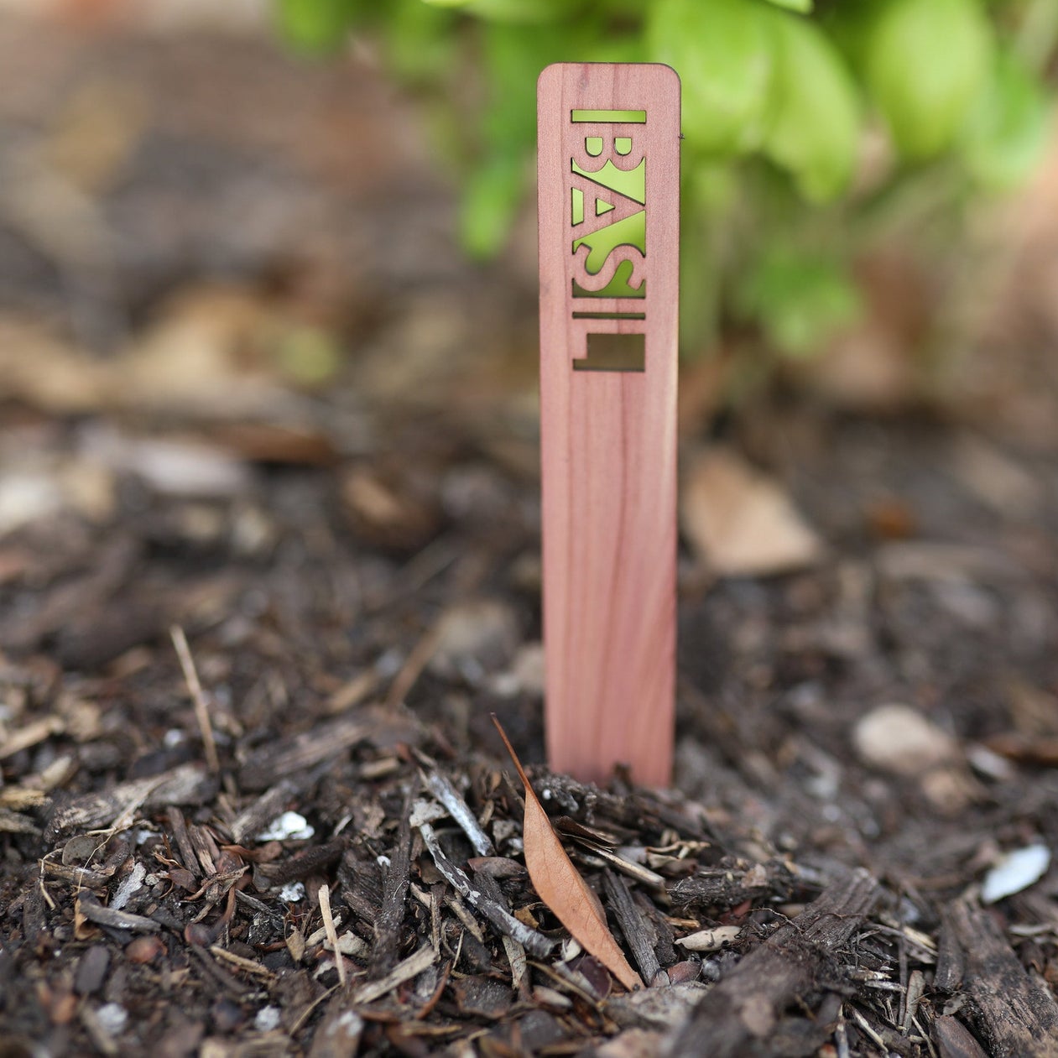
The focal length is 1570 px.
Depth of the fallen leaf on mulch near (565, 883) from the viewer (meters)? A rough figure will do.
0.26m
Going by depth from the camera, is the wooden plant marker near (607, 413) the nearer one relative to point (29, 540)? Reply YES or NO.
YES
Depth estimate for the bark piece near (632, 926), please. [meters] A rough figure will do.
0.26m
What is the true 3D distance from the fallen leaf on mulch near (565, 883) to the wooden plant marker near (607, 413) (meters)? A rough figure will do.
0.08m
